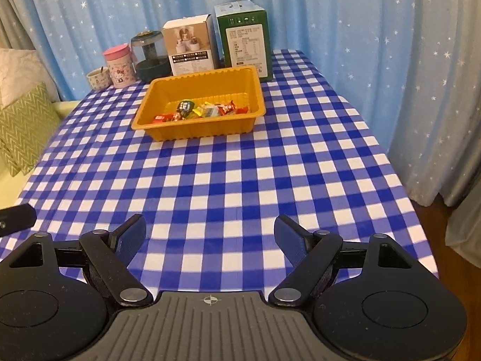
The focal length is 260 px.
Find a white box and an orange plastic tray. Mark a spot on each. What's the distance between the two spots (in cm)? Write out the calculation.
White box: at (190, 42), depth ≈ 71.8 cm
Orange plastic tray: at (237, 84), depth ≈ 65.1 cm
Offset in the image plane ≈ 19.9 cm
Depth offset = 71.8 - 65.1 = 6.7 cm
Distance = sqrt(offset in the image plane^2 + depth offset^2) = sqrt(19.9^2 + 6.7^2) = 21.0 cm
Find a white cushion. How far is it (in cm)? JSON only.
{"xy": [20, 70], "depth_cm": 117.1}
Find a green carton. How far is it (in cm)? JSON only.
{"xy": [242, 21], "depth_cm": 59.8}
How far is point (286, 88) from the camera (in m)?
0.655
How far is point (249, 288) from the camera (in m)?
0.300
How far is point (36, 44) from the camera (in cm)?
122.5
